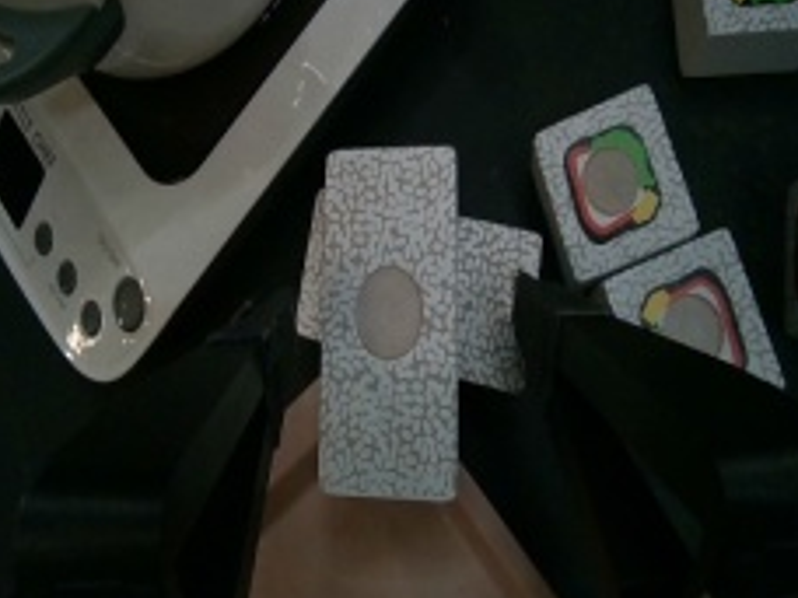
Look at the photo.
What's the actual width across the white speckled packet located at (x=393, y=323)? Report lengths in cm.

I'd estimate 3.7 cm.

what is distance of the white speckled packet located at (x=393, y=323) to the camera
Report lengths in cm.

It's 15.4 cm away.

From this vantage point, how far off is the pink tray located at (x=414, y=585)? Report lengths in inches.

The depth is 6.6 in.

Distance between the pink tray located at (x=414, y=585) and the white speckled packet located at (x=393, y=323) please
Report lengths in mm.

It comes to 64 mm.

